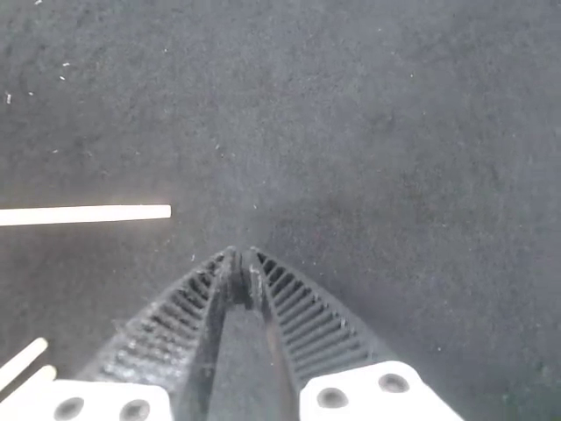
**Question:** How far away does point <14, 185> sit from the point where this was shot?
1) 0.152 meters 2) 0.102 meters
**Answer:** 1)

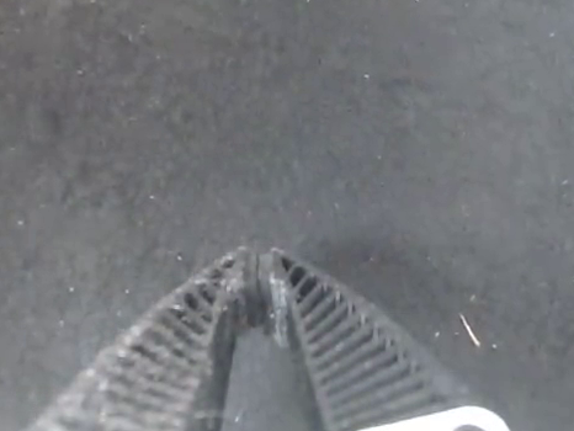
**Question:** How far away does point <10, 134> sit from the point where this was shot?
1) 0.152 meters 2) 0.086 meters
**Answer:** 1)

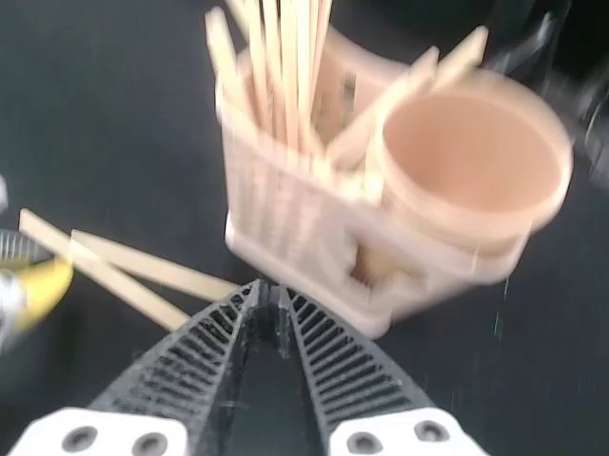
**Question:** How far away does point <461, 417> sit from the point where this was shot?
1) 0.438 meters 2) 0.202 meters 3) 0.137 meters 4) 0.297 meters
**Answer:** 4)

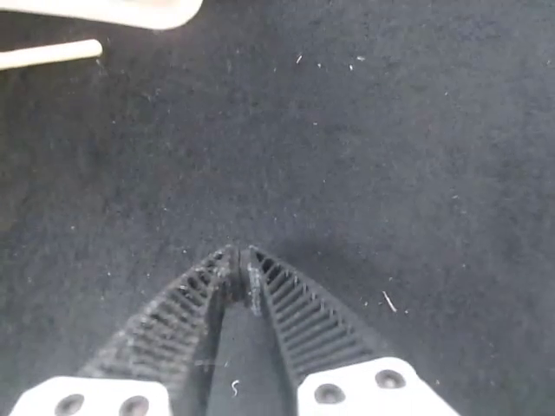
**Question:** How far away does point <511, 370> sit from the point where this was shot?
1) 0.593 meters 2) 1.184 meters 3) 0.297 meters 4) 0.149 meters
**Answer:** 4)

